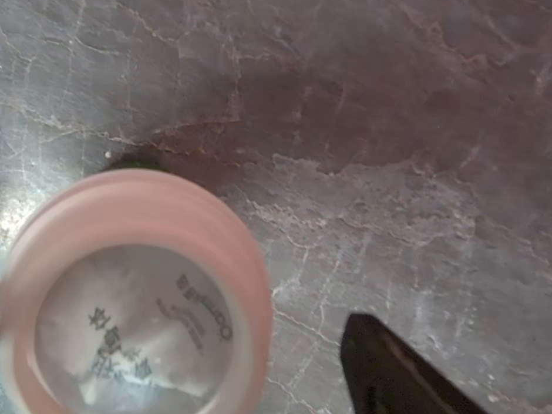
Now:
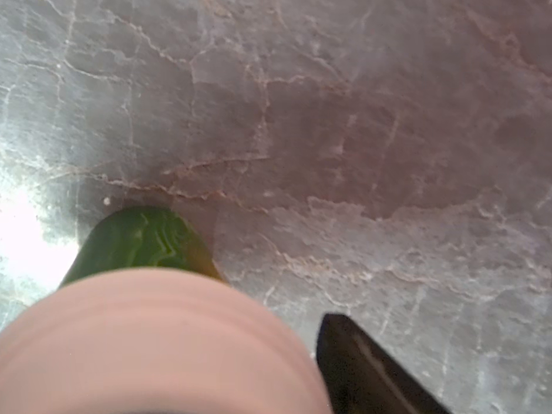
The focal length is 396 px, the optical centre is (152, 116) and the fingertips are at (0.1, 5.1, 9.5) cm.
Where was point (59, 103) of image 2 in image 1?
[70, 72]
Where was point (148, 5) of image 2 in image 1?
out of view
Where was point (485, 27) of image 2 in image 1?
[414, 17]
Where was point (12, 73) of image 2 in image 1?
[33, 47]
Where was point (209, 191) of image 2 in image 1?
[192, 148]
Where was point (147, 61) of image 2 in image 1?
[142, 40]
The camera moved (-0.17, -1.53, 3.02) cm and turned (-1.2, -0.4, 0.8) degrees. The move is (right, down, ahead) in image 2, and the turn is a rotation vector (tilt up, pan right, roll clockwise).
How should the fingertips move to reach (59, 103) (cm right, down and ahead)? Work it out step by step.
Same point in image 1: (70, 72)
Lens distortion: small, but non-square pixels can throw off triangulation
Estimated depth ≈ 13.0 cm
Right of the camera = (x - centre x) · depth / focal length = (59 - 152) · 13.0 / 396 = -3.1 cm
Down from the camera = (y - centre y) · depth / focal length = (103 - 116) · 13.0 / 396 = -0.4 cm
Offset = (right, down, depth) - fingertips = (-3.1, -0.4, 13.0) - (0.1, 5.1, 9.5) = (-3.2, -5.5, 3.5) cm
Is that point where the fingertips would close? no
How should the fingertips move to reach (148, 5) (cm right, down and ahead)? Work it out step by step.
Same point in image 1: out of view, so can't triangulate
Estimated depth ≈ 12.5 cm
Right of the camera ≈ -0.1 cm
Down from the camera ≈ -3.3 cm
Offset = (right, down, depth) - fingertips = (-0.1, -3.3, 12.5) - (0.1, 5.1, 9.5) = (-0.2, -8.4, 3.0) cm
Is that point where the fingertips would close? no
